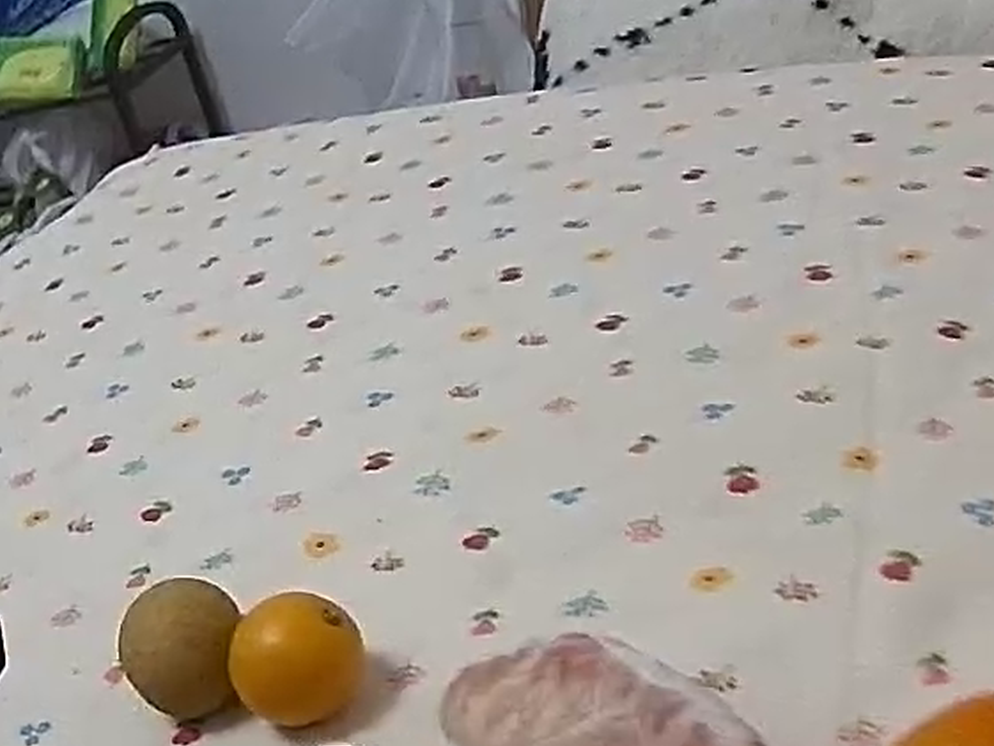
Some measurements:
Q1. narrower than 40 mm, the small orange fruit at (291, 654)?
A1. Yes.

Q2. Let me check the distance from the longan at (183, 647) to the small orange fruit at (291, 654). (in mm)
A2. 24 mm.

Q3. What's the camera's distance to the longan at (183, 647) (mm)?
A3. 251 mm.

Q4. How far from the camera would you say the small orange fruit at (291, 654) is (mm)?
A4. 240 mm.

